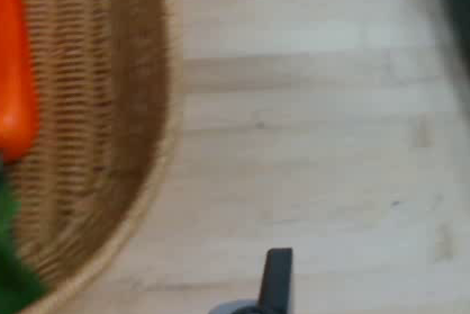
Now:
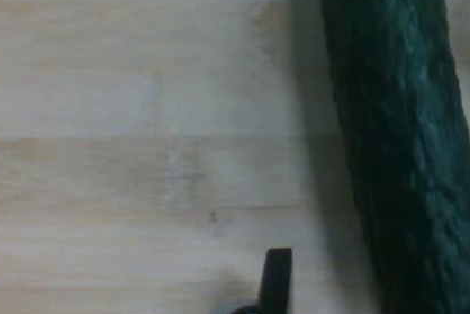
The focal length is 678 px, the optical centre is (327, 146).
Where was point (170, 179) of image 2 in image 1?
[376, 67]
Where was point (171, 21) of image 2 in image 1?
out of view
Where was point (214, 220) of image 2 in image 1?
[401, 85]
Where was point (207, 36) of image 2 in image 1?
[384, 0]
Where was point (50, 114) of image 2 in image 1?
[314, 40]
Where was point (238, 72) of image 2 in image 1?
[402, 16]
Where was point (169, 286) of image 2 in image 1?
[384, 116]
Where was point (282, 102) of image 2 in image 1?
[426, 29]
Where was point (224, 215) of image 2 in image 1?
[405, 82]
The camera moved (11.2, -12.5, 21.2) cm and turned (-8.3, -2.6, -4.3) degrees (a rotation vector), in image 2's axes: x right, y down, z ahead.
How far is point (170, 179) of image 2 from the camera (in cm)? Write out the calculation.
Same point in image 1: (376, 67)
Lens distortion: small
Without the rotation = (376, 67) rotated by (8.3, 2.6, 4.3) degrees = (419, -30)
Parallax in x = 419 - 170 = 249 px
Pixels from centre = 419 - 327 = 92 px
Depth = (focal length · move right - pixels from centre · move ahead) / parallax = (678 · 11.2 - 92 · 21.2) / 249 = (7593.6 - 1950.4) / 249 = 5643.2 / 249 = 22.7 cm
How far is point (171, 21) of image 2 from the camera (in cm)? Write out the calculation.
Same point in image 1: out of view, so can't triangulate
Depth ≈ 23.5 cm
